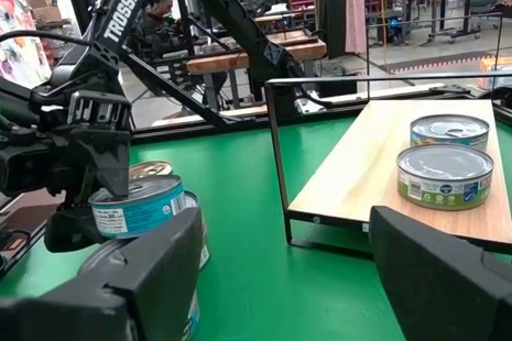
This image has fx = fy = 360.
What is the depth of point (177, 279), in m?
0.08
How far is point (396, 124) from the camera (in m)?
0.54
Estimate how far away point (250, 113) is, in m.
0.83
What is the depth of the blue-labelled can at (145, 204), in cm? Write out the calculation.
Physical size ≈ 7.7 cm
Opposite edges: (94, 220), (183, 193)
Size in the image = √((183 − 94)² + (220 − 193)²) = 93 px
Depth = focal length × physical size / size in the image = 360 × 7.7 / 93 = 29.8 cm
